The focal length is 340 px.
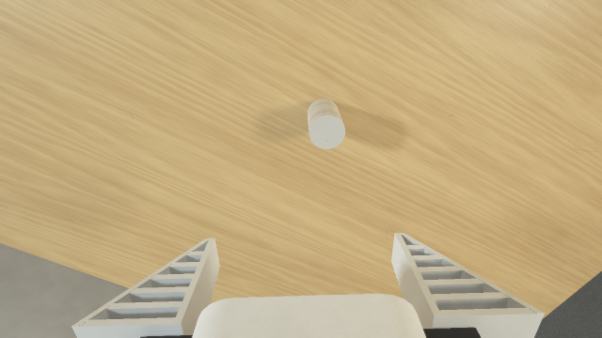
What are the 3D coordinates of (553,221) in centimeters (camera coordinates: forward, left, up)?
(32.5, -24.4, -5.0)

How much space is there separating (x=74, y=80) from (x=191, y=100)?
8.9 cm

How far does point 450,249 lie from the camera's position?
339 millimetres

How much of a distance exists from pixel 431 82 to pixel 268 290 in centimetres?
26.1

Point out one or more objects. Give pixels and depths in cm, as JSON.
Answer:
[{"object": "cylinder", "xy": [325, 124], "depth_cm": 23.3}]

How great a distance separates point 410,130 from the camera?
282 mm

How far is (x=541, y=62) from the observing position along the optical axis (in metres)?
0.259

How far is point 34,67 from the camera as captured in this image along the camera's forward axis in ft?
0.841

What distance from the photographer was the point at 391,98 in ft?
0.885

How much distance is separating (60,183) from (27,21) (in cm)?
13.5

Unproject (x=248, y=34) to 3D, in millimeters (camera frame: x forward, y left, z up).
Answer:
(248, 38, 99)

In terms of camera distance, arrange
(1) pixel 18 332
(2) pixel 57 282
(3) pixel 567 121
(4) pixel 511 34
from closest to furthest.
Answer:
(4) pixel 511 34 < (3) pixel 567 121 < (1) pixel 18 332 < (2) pixel 57 282

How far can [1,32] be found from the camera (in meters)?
0.245

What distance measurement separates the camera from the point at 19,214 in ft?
1.036

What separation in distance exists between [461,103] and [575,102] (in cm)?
9.2

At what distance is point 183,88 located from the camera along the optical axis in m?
0.265

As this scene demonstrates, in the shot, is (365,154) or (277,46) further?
(365,154)

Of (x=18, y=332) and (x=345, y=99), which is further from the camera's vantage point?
(x=18, y=332)
